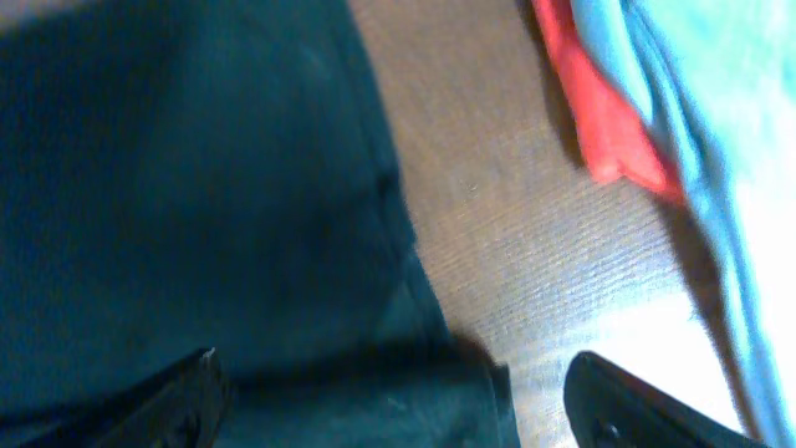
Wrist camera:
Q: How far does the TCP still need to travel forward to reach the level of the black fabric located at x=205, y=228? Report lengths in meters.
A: Approx. 0.079 m.
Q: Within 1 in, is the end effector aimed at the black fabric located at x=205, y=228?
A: No
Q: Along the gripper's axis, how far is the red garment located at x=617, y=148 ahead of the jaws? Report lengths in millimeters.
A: 73 mm forward.
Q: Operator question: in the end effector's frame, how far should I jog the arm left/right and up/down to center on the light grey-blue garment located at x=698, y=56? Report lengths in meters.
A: Shift 0.100 m to the right and 0.066 m up.
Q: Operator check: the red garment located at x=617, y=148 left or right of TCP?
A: Right, that's it.
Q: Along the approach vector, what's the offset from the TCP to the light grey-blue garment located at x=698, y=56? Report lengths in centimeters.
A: 7.2 cm in the pointing direction.
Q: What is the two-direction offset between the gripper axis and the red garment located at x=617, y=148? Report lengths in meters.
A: The in-plane displacement from the gripper axis to the red garment located at x=617, y=148 amounts to 0.081 m to the right and 0.035 m up.
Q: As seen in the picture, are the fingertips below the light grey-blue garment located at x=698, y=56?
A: Yes.
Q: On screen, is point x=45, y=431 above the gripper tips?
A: No.
